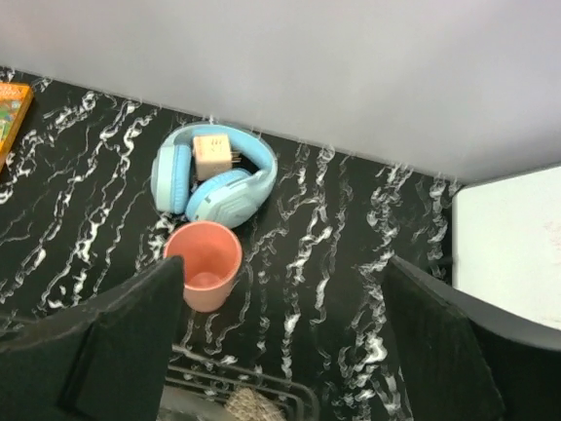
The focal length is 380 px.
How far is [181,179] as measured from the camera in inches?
21.09

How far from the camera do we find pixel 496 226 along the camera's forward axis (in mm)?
593

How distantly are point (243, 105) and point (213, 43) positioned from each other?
128mm

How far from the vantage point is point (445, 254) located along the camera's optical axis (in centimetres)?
63.9

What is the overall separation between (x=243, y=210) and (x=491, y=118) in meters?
0.416

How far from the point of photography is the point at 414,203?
688 mm

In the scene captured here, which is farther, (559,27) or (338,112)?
(338,112)

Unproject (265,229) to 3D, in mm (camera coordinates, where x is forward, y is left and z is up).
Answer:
(616, 24, -31)

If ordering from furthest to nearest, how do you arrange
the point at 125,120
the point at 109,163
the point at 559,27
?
1. the point at 125,120
2. the point at 109,163
3. the point at 559,27

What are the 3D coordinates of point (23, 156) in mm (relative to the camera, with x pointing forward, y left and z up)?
(622, 419, 88)

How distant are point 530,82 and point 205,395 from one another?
2.007 ft

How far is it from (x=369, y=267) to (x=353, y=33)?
0.347m

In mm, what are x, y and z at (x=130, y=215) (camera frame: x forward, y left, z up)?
(593, 232, -8)

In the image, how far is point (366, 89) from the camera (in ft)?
1.966

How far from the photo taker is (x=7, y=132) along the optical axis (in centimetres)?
61.6

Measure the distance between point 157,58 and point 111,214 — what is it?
268mm

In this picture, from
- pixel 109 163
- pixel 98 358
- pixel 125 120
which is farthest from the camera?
pixel 125 120

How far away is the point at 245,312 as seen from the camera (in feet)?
1.774

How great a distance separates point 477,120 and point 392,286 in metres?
0.573

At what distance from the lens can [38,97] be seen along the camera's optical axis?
0.691 m

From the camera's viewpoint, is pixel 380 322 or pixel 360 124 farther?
pixel 360 124

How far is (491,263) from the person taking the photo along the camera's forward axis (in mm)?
564
